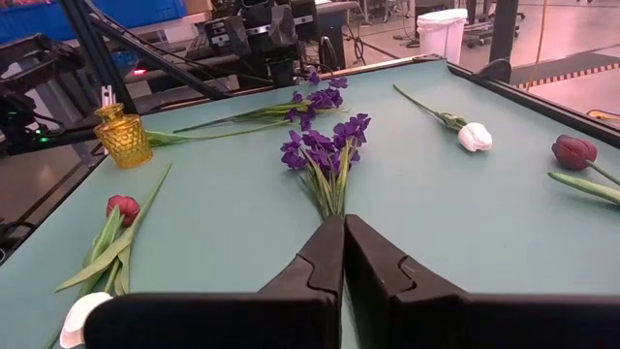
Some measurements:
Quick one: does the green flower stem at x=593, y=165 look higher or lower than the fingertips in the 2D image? higher
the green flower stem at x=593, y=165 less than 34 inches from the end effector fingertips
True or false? true
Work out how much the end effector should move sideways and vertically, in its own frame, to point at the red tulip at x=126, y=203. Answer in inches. left by 9.5 inches, then down by 4.3 inches
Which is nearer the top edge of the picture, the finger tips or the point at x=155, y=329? the finger tips
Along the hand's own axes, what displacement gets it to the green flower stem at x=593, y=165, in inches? right by 11.2 inches, then down by 1.9 inches, then forward by 8.5 inches
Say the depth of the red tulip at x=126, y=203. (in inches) about 15.0 inches
